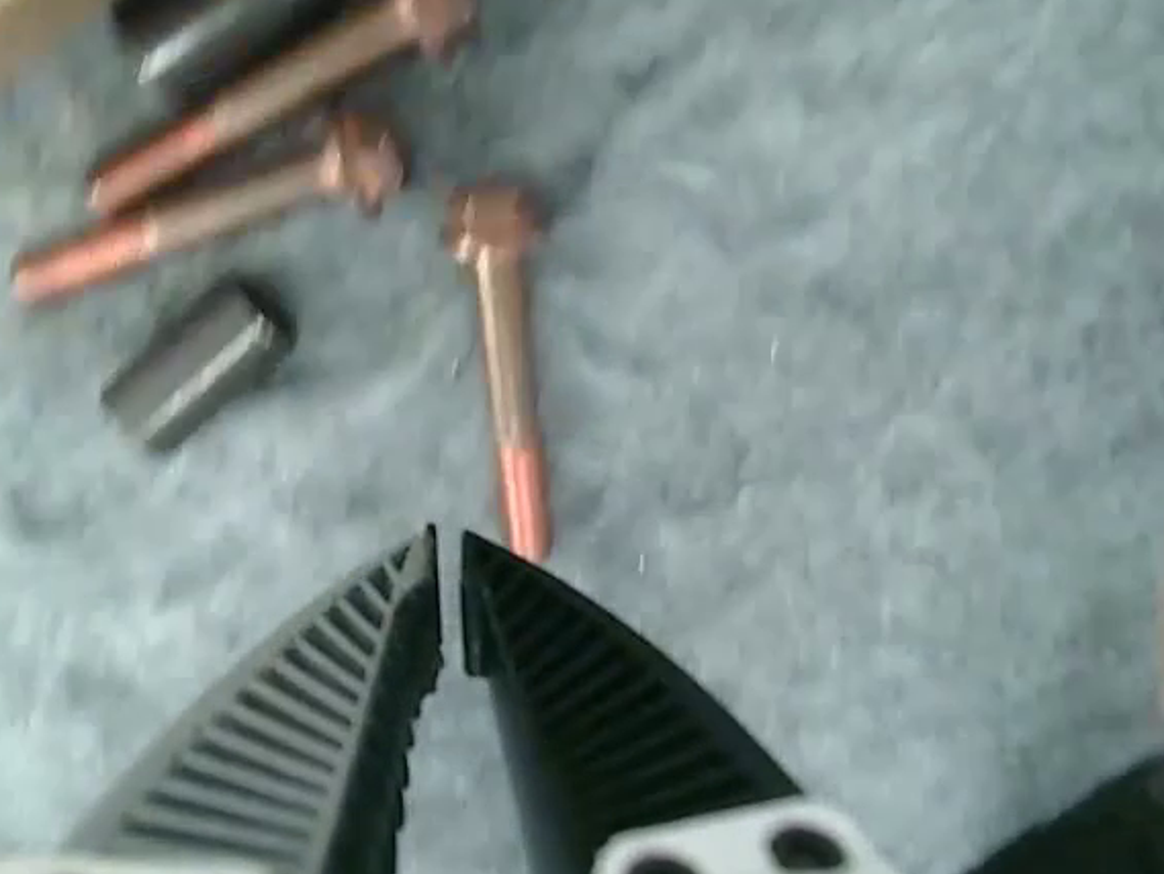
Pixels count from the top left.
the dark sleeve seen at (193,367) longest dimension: 4.0 centimeters
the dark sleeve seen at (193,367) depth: 17.2 centimeters
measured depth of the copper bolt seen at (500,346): 17.1 centimeters
